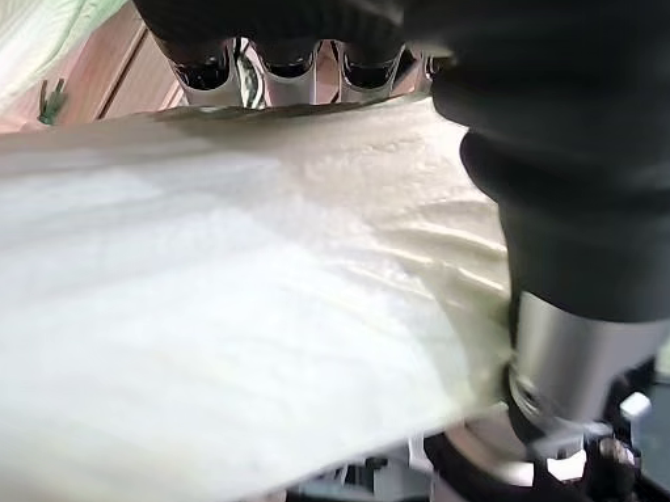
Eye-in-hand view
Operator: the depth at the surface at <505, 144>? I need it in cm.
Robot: Approx. 6.2 centimeters.
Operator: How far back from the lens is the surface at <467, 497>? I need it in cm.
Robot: Approx. 17.4 centimeters.
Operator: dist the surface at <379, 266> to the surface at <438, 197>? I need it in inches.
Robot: Approx. 1.0 inches.
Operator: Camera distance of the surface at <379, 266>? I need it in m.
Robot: Approx. 0.105 meters.
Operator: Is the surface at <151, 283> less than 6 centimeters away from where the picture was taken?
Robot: No.
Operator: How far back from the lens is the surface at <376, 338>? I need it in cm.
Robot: Approx. 10.2 centimeters.
